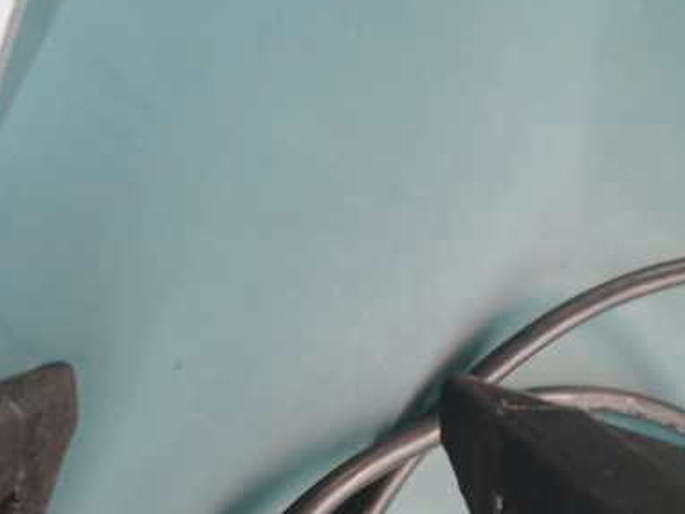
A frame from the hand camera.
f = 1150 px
Give me the depth of the spot at pixel (640, 394). Measure in metres. No need to be exact.
=> 0.24 metres.
If I drew a straight line from the spot at pixel (640, 394) to the spot at pixel (112, 392), how long would it be (metres)? No need to be exact.
=> 0.12 metres.
closer to camera: the spot at pixel (474, 181) or the spot at pixel (112, 392)?
=> The spot at pixel (112, 392).
